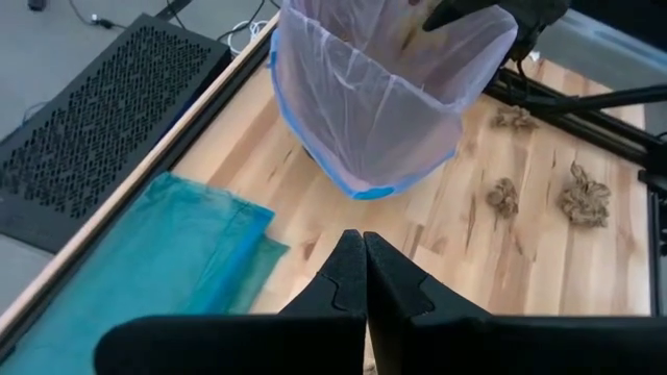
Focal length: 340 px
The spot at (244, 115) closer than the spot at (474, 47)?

no

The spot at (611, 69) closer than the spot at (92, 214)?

no

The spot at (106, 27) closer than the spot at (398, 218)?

no

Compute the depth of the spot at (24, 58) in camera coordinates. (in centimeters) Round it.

144 cm

